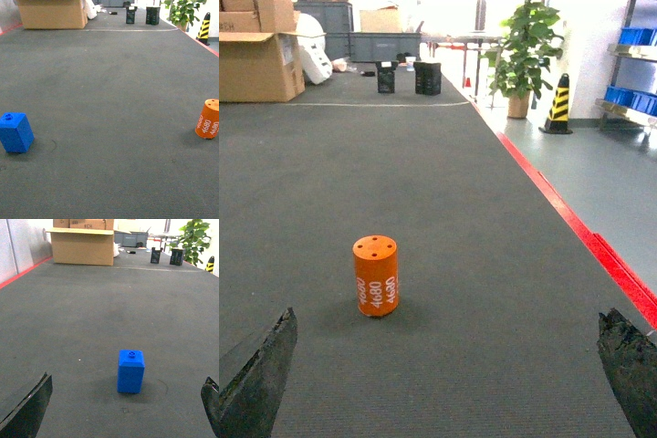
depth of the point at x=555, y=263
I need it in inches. 19.6 inches
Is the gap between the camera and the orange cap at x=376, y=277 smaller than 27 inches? yes
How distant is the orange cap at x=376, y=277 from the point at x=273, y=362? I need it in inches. 11.3 inches
